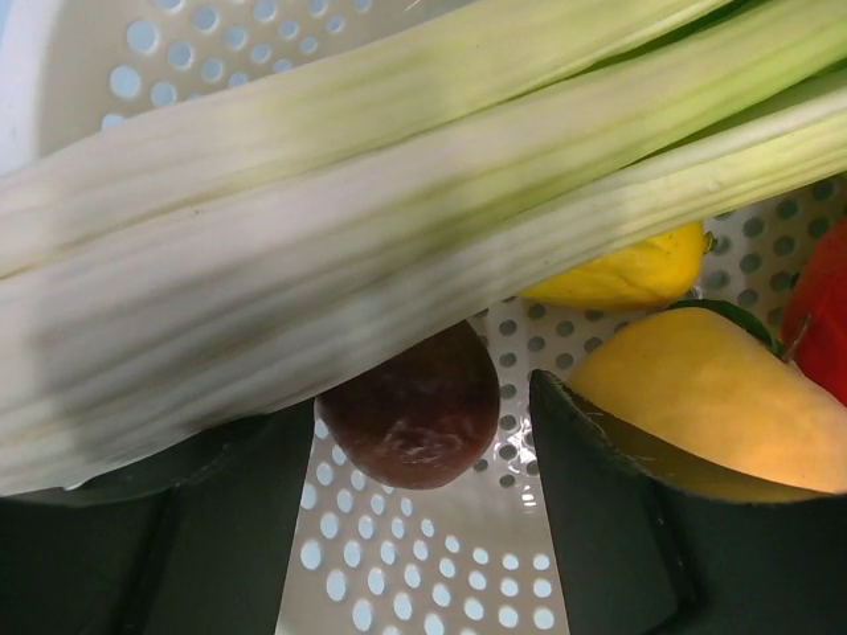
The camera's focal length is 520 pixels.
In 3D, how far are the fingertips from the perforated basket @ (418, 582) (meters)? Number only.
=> 0.074
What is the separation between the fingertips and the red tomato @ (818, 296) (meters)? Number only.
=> 0.107
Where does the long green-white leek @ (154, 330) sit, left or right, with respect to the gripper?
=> left
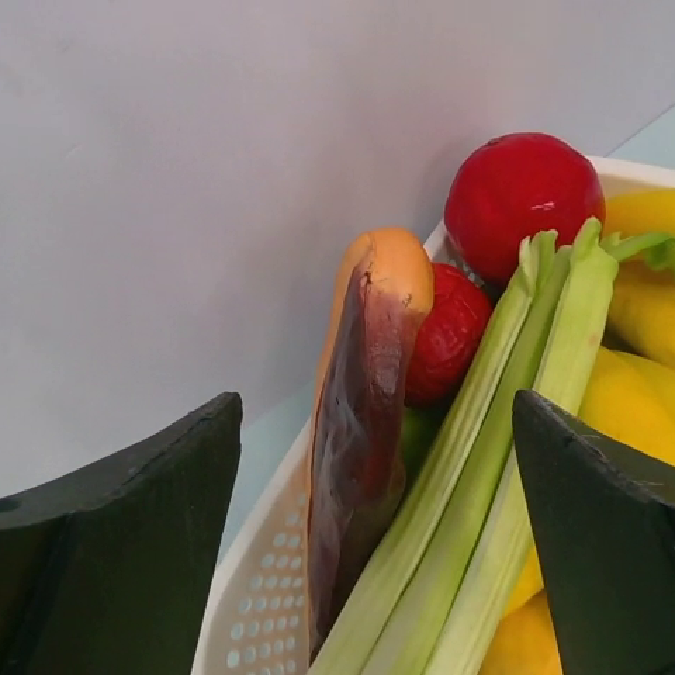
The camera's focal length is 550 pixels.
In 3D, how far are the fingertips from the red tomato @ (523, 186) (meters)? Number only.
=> 0.139
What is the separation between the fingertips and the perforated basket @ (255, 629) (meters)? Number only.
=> 0.194
